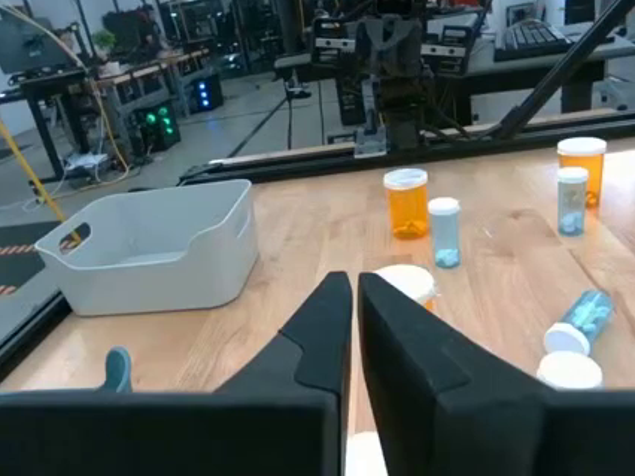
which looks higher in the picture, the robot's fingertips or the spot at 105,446 The robot's fingertips.
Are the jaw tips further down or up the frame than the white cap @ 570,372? Up.
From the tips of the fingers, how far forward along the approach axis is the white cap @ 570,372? ~3.6 inches.
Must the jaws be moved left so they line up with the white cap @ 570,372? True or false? False.
